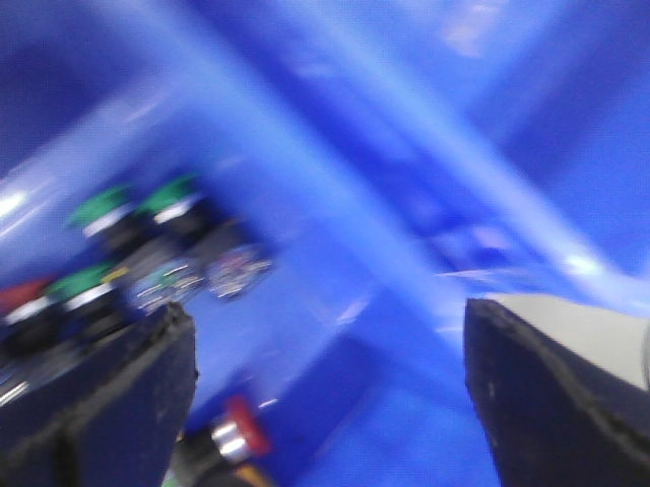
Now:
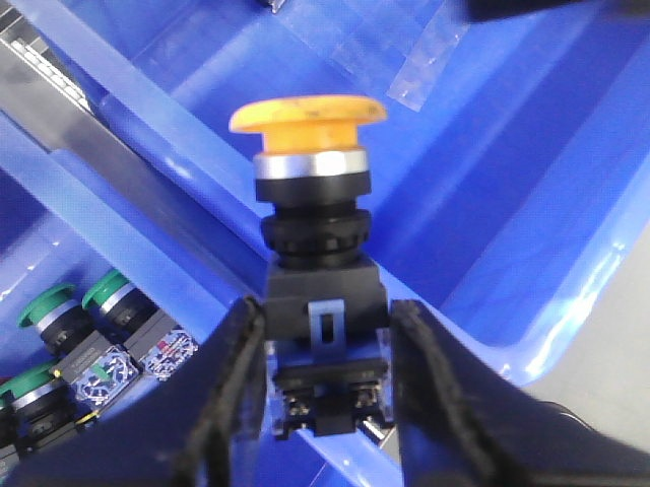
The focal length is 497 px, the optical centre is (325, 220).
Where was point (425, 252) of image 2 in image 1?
hidden
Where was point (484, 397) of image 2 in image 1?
on the gripper
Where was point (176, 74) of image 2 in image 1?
out of view
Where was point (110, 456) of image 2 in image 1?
on the gripper
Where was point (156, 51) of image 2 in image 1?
out of view
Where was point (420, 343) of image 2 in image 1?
on the gripper
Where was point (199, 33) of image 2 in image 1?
out of view
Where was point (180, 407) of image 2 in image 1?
on the gripper
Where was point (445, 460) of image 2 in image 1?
on the gripper
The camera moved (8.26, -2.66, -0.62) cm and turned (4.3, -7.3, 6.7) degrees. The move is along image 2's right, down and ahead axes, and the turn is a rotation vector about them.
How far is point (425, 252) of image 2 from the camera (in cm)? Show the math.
Match in image 1: hidden, so can't triangulate
Depth ~ 36.7 cm
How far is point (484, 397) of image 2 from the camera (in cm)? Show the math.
Match in image 1: it moves with the camera, so can't triangulate
Depth ~ 7.7 cm
